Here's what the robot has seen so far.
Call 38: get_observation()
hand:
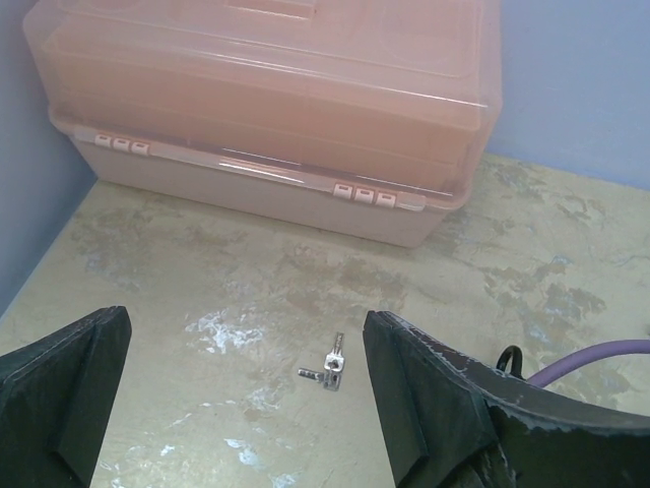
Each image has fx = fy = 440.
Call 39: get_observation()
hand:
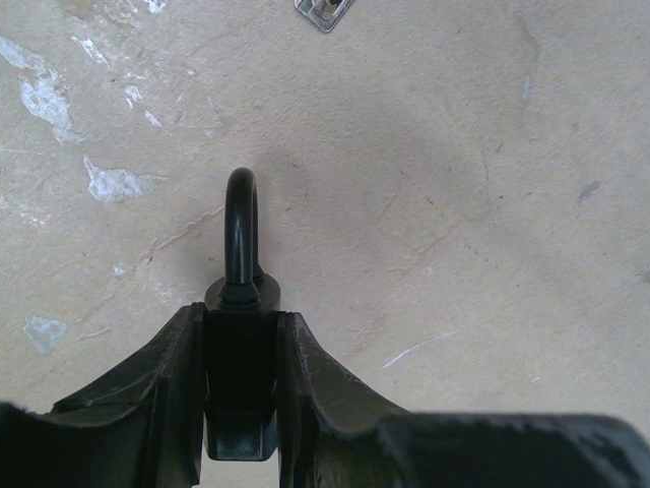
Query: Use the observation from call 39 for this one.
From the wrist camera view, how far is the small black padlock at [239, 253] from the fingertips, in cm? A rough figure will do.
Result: 3 cm
